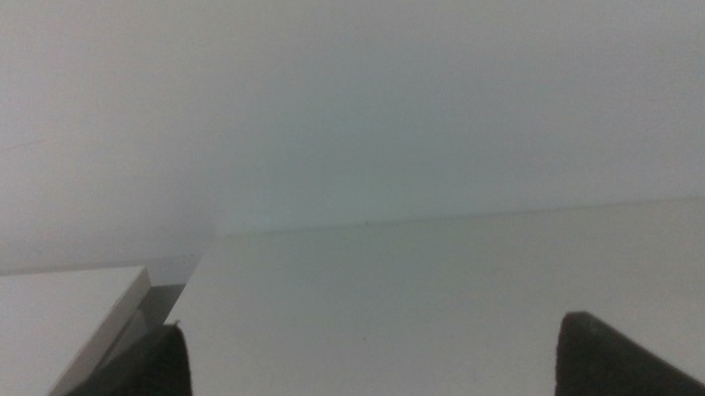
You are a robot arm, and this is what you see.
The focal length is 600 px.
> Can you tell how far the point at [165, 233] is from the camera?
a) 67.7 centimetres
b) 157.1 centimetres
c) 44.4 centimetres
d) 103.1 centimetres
a
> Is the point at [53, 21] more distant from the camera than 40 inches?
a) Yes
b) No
b
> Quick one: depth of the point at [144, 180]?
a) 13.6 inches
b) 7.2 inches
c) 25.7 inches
c
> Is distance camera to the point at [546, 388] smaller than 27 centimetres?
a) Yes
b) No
b
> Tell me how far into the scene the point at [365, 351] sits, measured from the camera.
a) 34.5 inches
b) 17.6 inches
b
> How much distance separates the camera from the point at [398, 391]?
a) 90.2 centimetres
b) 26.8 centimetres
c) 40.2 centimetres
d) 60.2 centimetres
c
